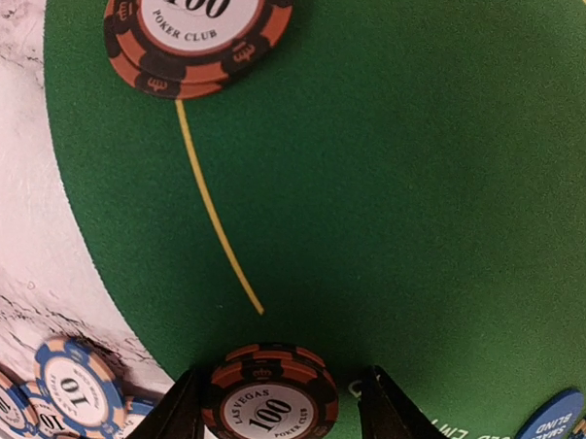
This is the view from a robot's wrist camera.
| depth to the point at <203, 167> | 7.6 cm |
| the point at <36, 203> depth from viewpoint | 7.7 cm |
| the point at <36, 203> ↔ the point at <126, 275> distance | 3.5 cm |
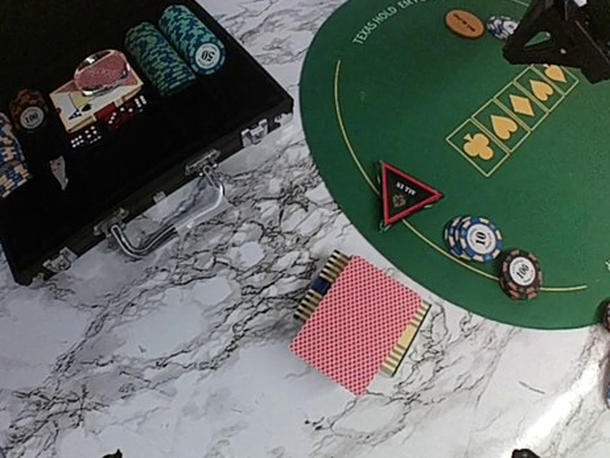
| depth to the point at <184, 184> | 39.5 cm |
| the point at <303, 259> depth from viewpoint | 37.3 cm |
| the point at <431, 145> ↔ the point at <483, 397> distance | 23.8 cm |
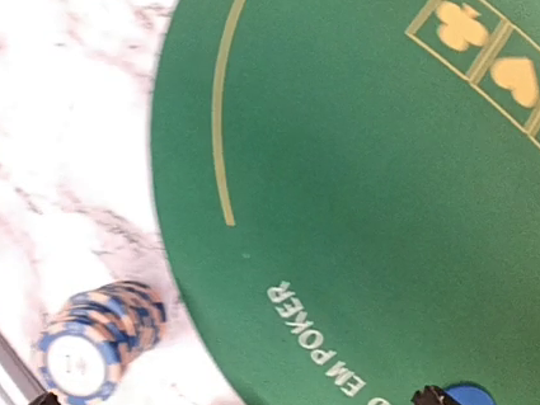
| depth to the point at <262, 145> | 22.4 cm |
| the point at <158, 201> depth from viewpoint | 22.4 cm |
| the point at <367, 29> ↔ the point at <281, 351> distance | 17.9 cm |
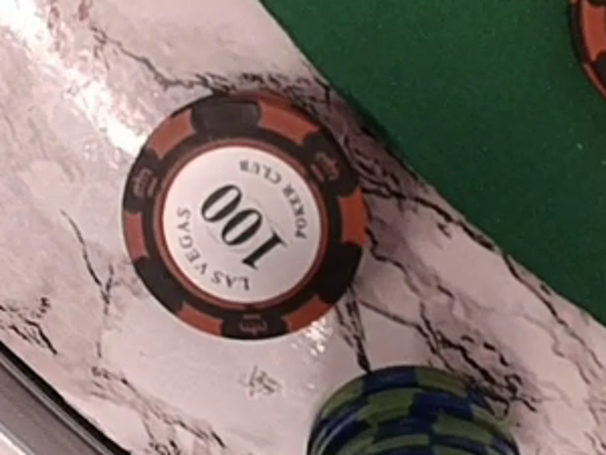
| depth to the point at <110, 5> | 11.8 cm |
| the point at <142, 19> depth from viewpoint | 11.8 cm |
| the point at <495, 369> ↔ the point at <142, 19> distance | 9.3 cm |
